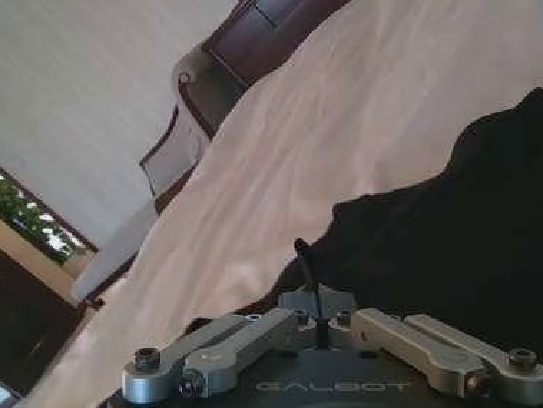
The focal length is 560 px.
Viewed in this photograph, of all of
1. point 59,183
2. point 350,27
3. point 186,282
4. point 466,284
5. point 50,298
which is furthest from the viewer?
point 50,298

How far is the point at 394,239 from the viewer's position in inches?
13.17

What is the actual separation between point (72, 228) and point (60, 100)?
105.6 centimetres

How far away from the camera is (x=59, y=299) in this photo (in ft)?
16.04

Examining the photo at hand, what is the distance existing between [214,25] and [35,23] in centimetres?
122.3

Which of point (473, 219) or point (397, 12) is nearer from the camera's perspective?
point (473, 219)

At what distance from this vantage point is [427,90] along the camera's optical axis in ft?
1.62

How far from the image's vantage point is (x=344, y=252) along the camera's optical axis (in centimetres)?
36.9

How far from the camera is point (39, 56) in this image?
149.51 inches

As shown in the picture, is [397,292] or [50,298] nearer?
[397,292]

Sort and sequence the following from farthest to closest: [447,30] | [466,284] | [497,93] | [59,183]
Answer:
[59,183] → [447,30] → [497,93] → [466,284]

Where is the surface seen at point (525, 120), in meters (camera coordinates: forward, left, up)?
(0.322, -0.149, 0.049)

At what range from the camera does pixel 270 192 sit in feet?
2.11

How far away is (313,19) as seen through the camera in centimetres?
290.4

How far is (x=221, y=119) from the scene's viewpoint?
3.16 metres

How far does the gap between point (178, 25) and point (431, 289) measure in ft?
11.54

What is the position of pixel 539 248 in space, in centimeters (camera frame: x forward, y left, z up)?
(25.1, -12.1, -2.0)

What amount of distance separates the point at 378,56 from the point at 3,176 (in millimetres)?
4214

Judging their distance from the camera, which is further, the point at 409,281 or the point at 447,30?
the point at 447,30

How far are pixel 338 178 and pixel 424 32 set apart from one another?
24.3 centimetres

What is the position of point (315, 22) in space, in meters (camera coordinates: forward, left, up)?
(2.908, -0.235, 0.961)

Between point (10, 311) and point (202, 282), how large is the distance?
4.57 metres

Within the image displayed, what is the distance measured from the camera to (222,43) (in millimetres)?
3068
